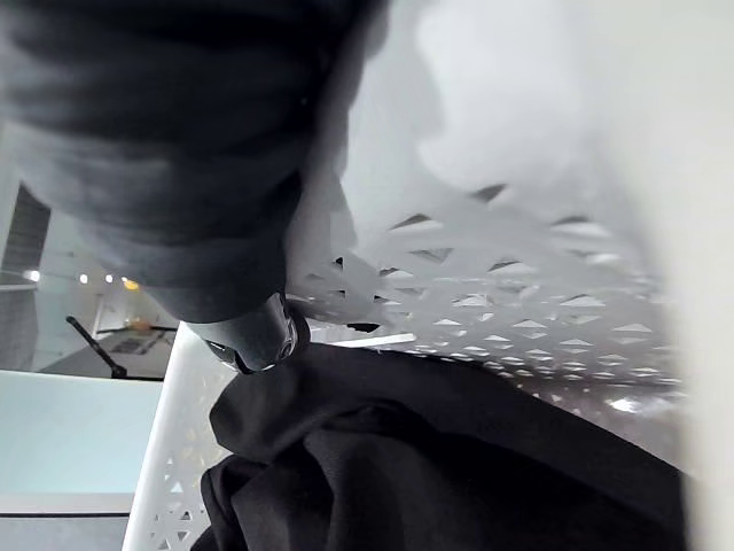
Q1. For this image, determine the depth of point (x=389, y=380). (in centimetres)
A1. About 15.7 centimetres.

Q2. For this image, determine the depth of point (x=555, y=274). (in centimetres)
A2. About 6.8 centimetres.

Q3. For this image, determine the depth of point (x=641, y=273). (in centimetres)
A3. About 6.2 centimetres.

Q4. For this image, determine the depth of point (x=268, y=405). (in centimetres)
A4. About 17.8 centimetres.

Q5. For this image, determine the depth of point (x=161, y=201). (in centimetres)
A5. About 5.0 centimetres.

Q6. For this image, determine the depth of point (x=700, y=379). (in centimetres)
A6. About 7.7 centimetres.

